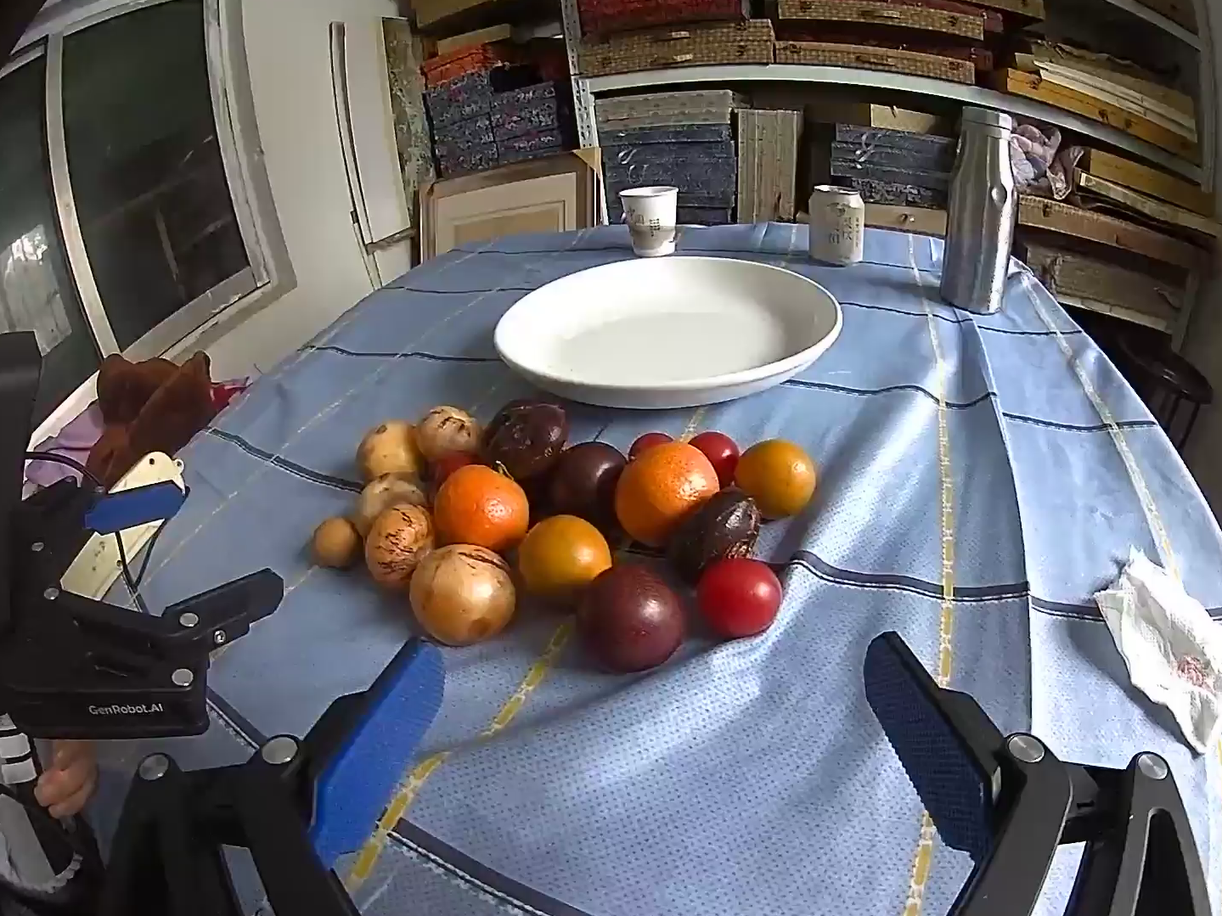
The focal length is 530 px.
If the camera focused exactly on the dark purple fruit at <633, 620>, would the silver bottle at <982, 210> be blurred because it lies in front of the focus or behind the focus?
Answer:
behind the focus
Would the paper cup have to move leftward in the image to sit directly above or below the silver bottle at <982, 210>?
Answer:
no
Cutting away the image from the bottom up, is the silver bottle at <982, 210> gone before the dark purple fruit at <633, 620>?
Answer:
no
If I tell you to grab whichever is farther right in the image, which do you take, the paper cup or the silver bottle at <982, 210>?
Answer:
the silver bottle
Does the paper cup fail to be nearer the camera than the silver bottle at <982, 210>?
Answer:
yes
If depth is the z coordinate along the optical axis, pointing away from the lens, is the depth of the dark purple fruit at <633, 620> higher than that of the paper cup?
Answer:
no
